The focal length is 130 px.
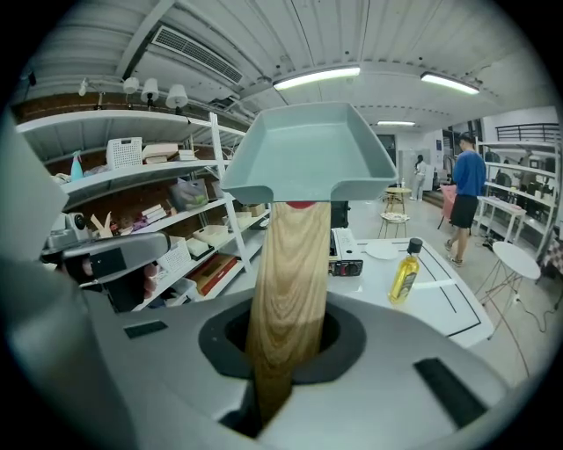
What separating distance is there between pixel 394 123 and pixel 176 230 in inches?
221.22

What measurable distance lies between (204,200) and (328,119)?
121.6cm

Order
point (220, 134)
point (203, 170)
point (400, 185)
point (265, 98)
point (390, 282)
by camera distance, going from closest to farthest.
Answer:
1. point (390, 282)
2. point (220, 134)
3. point (203, 170)
4. point (265, 98)
5. point (400, 185)

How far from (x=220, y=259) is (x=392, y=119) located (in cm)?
567.3

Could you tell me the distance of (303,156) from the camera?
16.3cm

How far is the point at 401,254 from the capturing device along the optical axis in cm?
48.3

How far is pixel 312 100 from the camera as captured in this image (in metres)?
2.504

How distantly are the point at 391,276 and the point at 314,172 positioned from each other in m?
0.504

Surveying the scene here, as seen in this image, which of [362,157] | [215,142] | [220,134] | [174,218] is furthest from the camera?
[220,134]

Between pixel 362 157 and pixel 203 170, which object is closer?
pixel 362 157

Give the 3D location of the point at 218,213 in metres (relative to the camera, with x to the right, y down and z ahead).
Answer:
(-1.129, -0.140, 2.092)

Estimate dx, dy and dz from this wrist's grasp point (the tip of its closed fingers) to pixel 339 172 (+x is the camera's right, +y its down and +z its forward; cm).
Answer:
(7.0, -11.0, 3.8)

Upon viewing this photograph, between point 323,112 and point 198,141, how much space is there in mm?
2136

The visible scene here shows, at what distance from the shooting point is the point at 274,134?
0.199 meters

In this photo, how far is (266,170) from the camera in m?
0.157

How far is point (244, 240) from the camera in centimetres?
230.6

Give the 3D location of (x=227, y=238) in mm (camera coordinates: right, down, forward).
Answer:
(-640, 190, 1383)

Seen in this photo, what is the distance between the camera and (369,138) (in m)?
0.131

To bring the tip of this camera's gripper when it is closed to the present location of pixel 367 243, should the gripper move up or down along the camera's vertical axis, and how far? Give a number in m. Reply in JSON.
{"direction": "down", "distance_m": 0.060}

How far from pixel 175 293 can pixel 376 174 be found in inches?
72.24

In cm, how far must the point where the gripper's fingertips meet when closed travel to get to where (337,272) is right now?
41.1

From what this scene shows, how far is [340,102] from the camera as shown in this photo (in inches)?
6.24

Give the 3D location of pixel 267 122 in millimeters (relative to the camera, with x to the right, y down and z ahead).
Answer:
(-30, -169, 196)

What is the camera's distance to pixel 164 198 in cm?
126.2

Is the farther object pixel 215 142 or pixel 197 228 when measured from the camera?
pixel 197 228

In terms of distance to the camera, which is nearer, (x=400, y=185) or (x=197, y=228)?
(x=197, y=228)

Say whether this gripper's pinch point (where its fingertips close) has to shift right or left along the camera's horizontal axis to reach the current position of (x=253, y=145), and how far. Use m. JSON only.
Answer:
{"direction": "left", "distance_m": 0.036}
